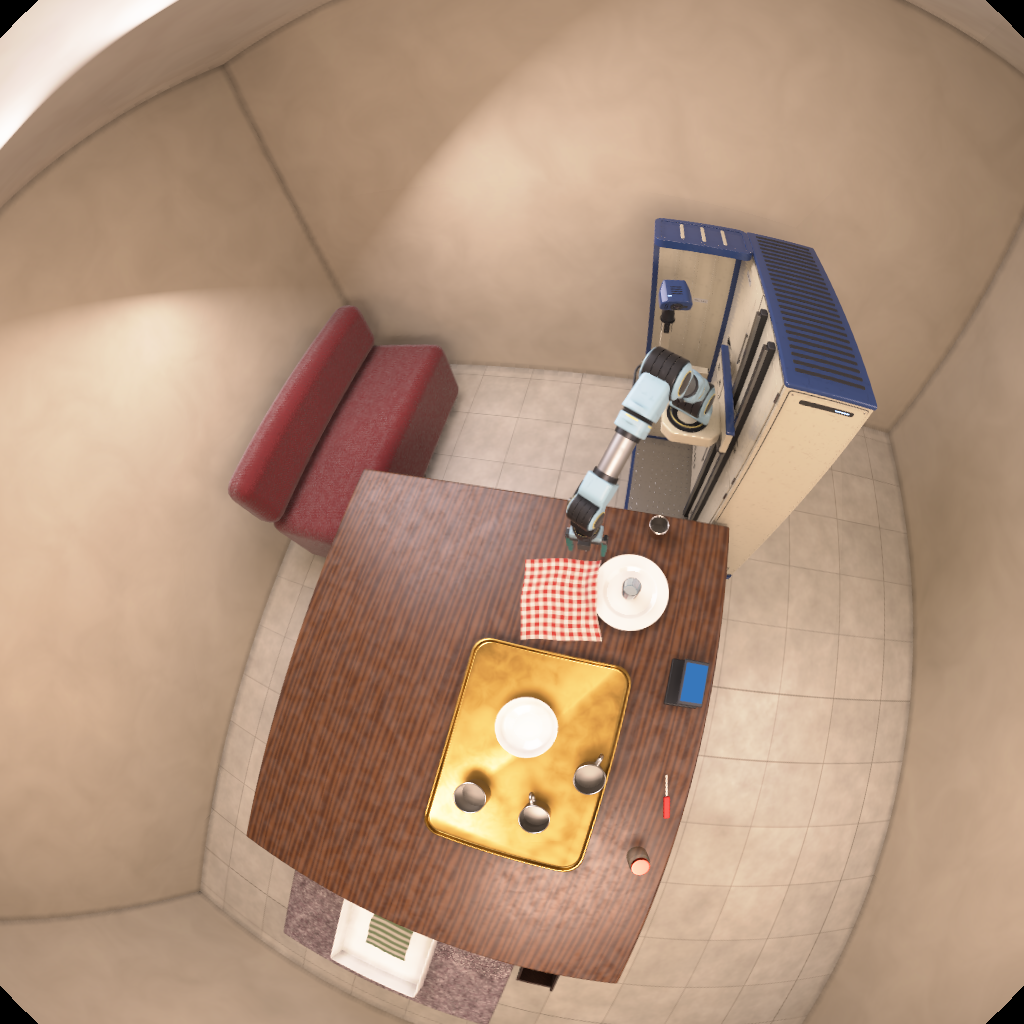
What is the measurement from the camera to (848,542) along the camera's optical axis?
6.309 ft

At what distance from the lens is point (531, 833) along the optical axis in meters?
0.965

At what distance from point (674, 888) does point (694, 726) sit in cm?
120.1

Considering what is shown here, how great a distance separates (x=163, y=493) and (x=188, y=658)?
93.9 cm

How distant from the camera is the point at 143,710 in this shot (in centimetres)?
143.2

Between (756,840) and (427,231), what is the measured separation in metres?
3.651

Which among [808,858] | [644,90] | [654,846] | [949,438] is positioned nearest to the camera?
[654,846]

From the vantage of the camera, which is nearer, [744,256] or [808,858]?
[744,256]

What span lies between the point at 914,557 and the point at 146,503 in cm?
423.2

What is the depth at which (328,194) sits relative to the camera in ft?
5.807

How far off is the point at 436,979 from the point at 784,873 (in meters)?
1.711

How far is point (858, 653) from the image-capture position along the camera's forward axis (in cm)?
165.2

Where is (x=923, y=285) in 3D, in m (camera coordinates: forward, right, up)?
(1.180, 2.120, 1.167)

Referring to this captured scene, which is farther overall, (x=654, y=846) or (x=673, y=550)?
(x=673, y=550)

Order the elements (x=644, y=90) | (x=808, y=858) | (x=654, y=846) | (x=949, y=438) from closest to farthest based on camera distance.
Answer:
1. (x=654, y=846)
2. (x=644, y=90)
3. (x=808, y=858)
4. (x=949, y=438)

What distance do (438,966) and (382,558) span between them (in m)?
1.732

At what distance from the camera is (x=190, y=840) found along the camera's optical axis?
155.3cm

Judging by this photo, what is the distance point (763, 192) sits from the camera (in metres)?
1.250

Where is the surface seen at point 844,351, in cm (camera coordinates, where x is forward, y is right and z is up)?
(77.6, 84.2, 40.6)

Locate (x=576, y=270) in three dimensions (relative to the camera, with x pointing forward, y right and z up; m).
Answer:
(2.012, 0.351, 1.314)

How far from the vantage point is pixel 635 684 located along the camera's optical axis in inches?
47.27

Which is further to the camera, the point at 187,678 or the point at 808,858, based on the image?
the point at 187,678

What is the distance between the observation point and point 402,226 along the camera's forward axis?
1951 mm
